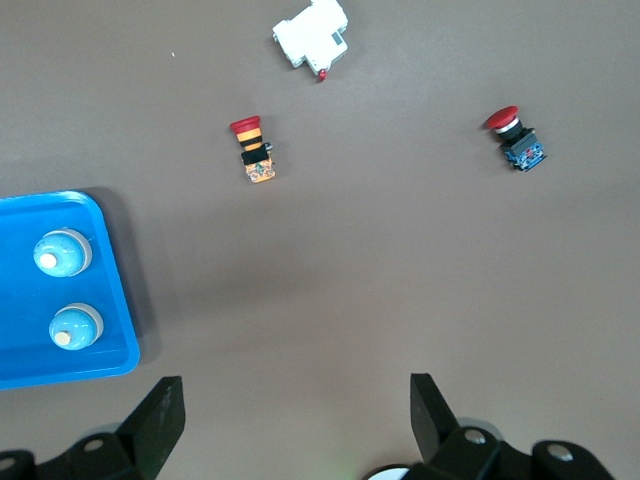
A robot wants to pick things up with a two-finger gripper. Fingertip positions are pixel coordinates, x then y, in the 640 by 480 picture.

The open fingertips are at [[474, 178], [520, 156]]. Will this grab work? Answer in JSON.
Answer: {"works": false, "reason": "finger_hits_object"}

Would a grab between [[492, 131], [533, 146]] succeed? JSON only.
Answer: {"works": false, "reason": "too_narrow"}

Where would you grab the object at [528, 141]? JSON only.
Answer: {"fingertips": [[493, 152], [533, 125]]}

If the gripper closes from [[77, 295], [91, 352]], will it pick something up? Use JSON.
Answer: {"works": true}

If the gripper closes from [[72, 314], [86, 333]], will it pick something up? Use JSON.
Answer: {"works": false, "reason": "too_narrow"}

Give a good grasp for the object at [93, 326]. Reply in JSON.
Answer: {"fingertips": [[57, 302], [101, 345]]}

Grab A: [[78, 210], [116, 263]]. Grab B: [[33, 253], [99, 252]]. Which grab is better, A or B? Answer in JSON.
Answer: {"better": "B", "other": "misses"}

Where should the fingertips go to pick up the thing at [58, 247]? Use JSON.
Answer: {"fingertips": [[49, 223], [84, 278]]}

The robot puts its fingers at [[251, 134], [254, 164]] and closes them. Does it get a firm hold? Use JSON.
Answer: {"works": false, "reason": "too_narrow"}

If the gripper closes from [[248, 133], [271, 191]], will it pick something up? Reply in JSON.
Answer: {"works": false, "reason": "finger_hits_object"}

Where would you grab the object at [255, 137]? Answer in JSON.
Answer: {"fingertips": [[235, 156], [280, 142]]}

